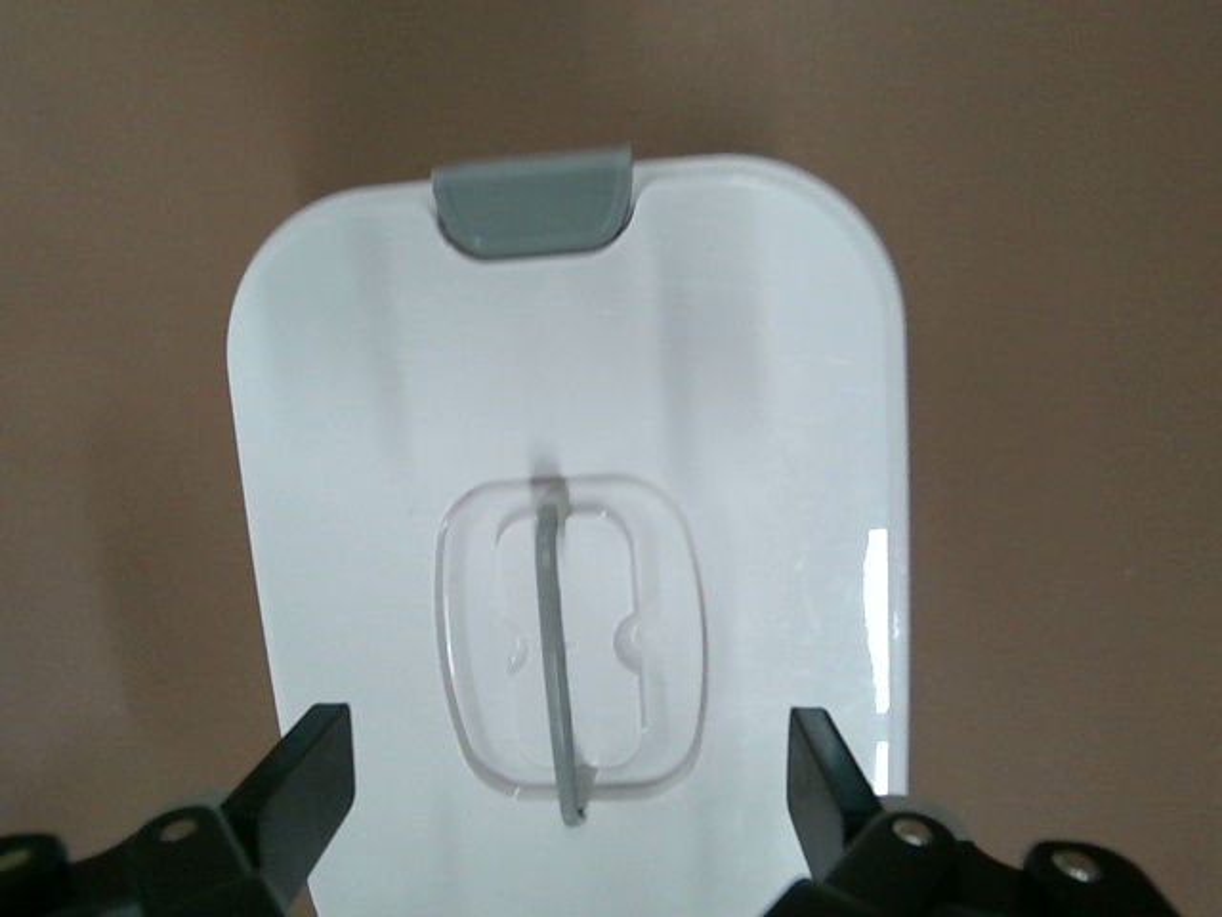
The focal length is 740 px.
Operator: Is the grey clip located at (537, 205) narrower than a width of 4 cm? Return a boolean.
Robot: True
Operator: camera frame: the location of the grey clip located at (537, 205) relative to the lid located at (575, 457), as left/right, up/down, forward/back distances? Use cm. Count right and down and forward as positive.
Robot: [-1.1, -7.8, -2.1]
